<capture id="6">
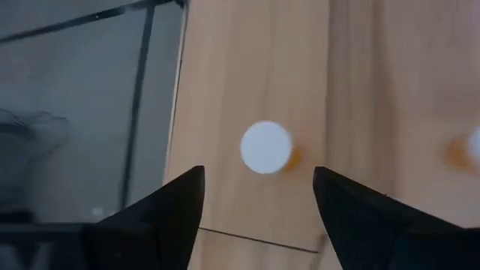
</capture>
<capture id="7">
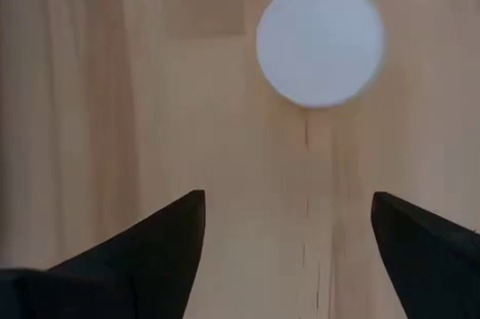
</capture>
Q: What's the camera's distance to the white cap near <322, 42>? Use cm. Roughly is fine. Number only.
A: 11
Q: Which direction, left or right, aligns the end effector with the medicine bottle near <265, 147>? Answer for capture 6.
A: right
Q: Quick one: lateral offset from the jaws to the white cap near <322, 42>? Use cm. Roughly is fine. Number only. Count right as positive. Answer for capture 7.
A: 1
